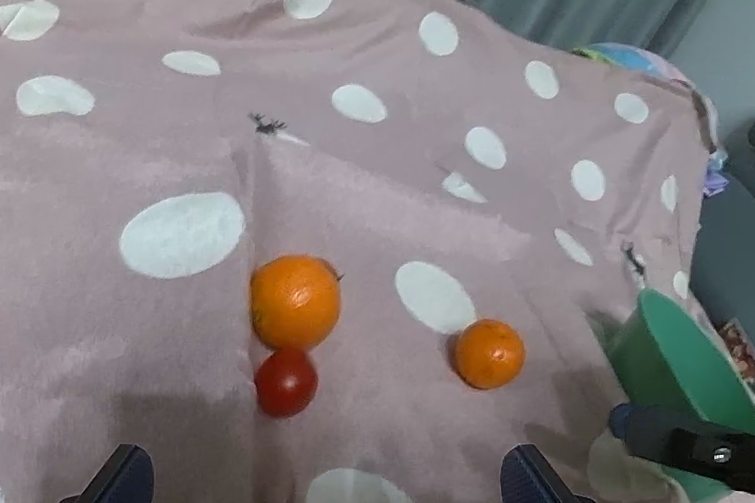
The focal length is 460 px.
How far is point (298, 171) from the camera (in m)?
0.323
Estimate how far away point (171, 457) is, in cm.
15.1
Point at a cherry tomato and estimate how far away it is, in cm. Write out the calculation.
Position in the image: (285, 380)
Edges: (270, 355), (299, 412)
Size in the image = √((299 − 270)² + (412 − 355)²) = 64 px
Actual size ≈ 2.8 cm
Distance from the camera = focal length × actual size / size in the image = 460 × 2.8 / 64 = 20.1 cm
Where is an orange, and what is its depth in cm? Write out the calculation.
Position in the image: (293, 292)
Edges: (250, 302), (340, 302)
Size in the image = 340 − 250 = 90 px
Actual size ≈ 4.2 cm
Distance from the camera = focal length × actual size / size in the image = 460 × 4.2 / 90 = 21.5 cm
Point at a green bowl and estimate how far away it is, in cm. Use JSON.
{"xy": [661, 356], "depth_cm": 26.3}
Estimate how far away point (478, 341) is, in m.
0.265
